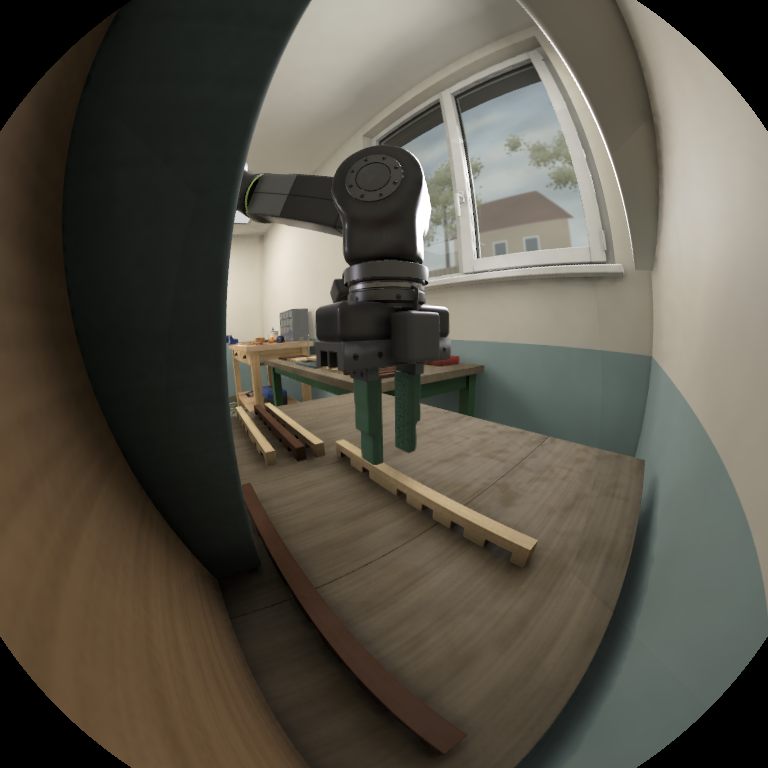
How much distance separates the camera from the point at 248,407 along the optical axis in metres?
2.762

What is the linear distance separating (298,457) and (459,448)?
198 millimetres

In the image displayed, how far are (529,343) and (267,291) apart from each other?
12.103 ft

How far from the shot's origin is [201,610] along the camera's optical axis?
0.202 ft

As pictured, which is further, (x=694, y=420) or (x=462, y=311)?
(x=462, y=311)

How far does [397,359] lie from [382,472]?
0.377 feet

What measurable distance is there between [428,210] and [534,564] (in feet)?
0.964

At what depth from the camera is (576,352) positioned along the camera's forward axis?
2.632ft

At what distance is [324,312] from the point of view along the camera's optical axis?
0.193m

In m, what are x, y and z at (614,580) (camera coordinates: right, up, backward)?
(0.148, -0.126, -0.101)

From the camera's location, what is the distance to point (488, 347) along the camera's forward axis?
1.100 m

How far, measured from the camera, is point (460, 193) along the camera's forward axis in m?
1.095

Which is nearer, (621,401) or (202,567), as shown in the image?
(202,567)

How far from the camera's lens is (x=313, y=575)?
0.144 metres

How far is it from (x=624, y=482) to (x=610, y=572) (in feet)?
0.461

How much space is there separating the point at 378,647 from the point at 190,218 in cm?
17.4

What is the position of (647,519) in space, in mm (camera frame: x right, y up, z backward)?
(280, -144, -172)

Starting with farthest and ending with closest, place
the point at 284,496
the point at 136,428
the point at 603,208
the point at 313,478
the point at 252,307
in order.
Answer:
1. the point at 252,307
2. the point at 603,208
3. the point at 313,478
4. the point at 284,496
5. the point at 136,428

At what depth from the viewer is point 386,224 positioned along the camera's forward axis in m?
0.181

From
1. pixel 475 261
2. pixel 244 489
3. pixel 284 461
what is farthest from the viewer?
pixel 475 261

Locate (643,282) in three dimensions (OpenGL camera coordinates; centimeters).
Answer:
(82.1, 32.1, -55.9)

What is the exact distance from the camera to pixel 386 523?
0.201 meters

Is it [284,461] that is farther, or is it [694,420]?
[284,461]
